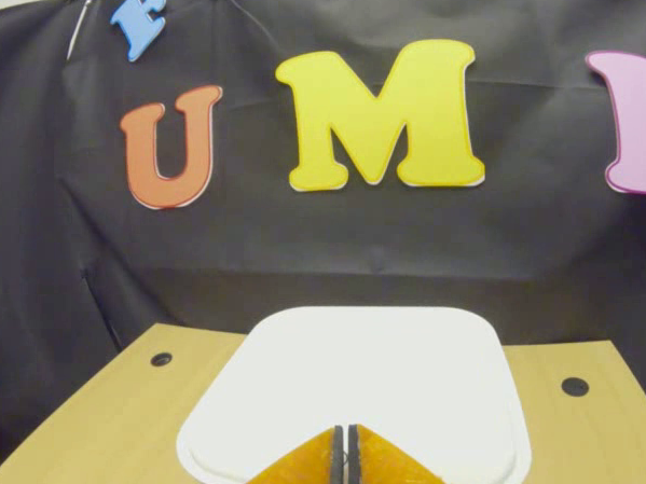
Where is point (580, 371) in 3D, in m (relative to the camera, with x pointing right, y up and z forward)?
(0.482, -0.261, 0.467)

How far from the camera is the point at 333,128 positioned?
57.6 centimetres

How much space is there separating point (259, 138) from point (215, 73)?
0.214 meters

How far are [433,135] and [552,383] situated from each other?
0.534 metres

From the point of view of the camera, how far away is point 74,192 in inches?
32.75

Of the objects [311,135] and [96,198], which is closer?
[311,135]

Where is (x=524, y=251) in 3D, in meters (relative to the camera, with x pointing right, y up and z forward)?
(0.339, -0.010, 0.513)

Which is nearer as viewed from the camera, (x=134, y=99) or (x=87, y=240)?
(x=134, y=99)

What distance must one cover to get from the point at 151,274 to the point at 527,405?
886mm

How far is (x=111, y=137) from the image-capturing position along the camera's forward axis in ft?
2.452

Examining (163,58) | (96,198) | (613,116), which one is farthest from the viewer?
(96,198)

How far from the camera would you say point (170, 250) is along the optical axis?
0.755 metres

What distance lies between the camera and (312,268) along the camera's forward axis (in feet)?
2.154

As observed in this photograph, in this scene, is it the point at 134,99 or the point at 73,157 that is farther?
the point at 73,157

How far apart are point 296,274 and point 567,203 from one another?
0.520 meters

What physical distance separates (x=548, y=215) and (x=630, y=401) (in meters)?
0.412

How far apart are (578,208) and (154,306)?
1.000 metres

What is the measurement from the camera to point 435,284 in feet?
1.920

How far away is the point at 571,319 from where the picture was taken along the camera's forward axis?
531 millimetres

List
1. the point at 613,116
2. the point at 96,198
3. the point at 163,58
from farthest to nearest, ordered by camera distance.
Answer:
the point at 96,198 → the point at 163,58 → the point at 613,116

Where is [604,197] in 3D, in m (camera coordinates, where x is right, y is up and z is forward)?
(0.457, 0.102, 0.424)

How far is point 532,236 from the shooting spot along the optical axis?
50.1 centimetres

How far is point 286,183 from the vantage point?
2.075 feet
